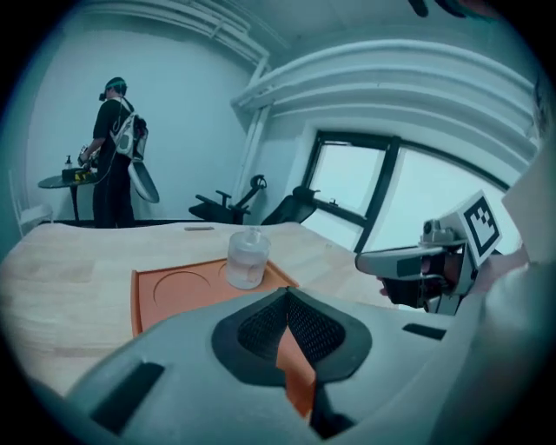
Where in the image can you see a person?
(115, 148)

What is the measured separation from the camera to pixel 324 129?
1347 mm

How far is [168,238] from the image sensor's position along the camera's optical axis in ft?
1.093

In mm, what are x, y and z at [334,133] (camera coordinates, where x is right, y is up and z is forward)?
(627, 1053, 1316)

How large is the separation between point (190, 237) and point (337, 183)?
1.448 meters

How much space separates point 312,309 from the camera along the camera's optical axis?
0.252ft

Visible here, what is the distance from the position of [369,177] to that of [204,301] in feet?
4.947

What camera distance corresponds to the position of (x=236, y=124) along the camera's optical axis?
1.665 meters

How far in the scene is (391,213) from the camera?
1023 mm

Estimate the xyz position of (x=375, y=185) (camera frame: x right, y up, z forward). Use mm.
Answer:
(884, 345, 1048)

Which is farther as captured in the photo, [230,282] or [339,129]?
[339,129]

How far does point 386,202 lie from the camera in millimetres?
1032

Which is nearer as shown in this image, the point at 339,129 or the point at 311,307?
the point at 311,307

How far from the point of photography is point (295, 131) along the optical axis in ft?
4.467

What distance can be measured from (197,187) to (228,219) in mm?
850

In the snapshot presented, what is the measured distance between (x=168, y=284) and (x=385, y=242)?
4.878 ft

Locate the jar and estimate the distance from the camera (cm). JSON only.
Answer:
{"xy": [246, 257], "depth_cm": 17.7}

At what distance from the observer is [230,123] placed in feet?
5.255
